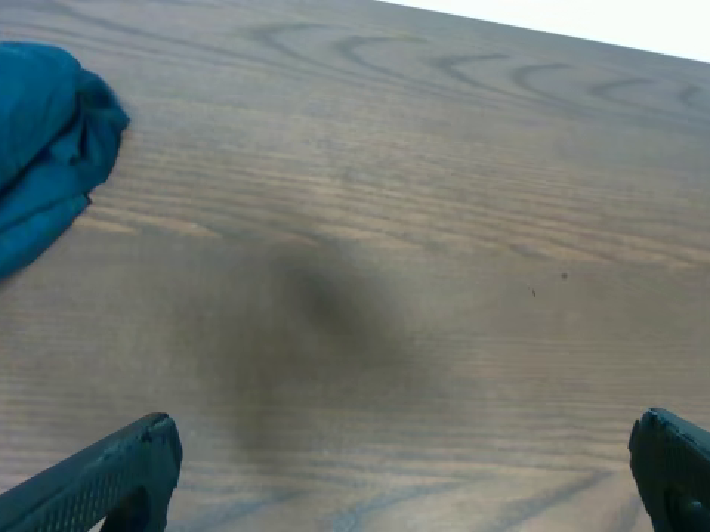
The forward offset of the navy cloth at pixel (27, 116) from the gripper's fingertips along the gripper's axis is 9.1 inches.
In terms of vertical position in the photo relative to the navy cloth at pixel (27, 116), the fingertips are further down.
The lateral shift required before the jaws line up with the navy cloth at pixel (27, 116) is 9.2 inches left.
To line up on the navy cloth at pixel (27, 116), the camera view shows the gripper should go up.
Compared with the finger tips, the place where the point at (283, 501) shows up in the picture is lower.
